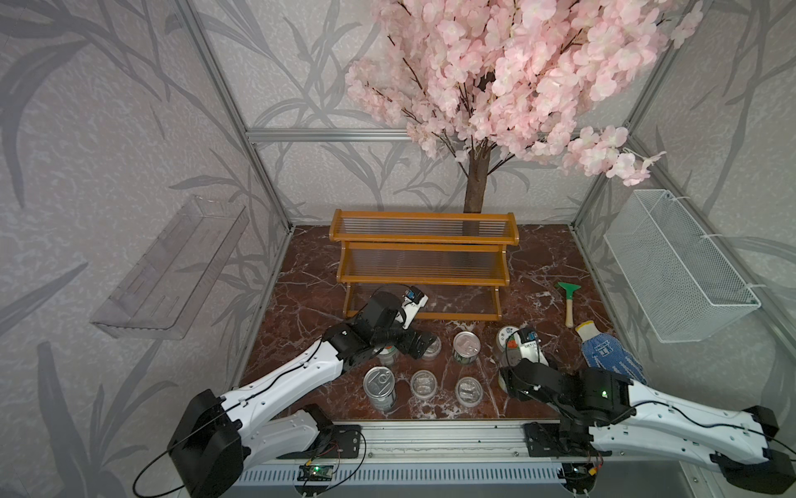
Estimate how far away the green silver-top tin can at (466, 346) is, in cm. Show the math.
Edge pixels: (466, 330), (466, 363)
Physical size: about 8.7 cm
Size in pixels = 363 - 330 = 33 px
Focal length: about 310 px
Depth = focal length * physical size / size in pixels = 310 * 8.7 / 33 = 81.7 cm
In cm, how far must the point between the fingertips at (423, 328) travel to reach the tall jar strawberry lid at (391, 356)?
12.5
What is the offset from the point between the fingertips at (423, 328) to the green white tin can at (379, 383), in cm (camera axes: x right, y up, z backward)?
-10.6, -11.8, 5.5
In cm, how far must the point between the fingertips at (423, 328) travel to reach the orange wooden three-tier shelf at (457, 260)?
40.0
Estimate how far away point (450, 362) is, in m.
0.879
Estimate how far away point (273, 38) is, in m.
0.780
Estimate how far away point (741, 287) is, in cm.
61.0
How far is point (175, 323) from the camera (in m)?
0.555
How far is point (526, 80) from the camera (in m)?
0.464
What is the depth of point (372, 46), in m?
0.799
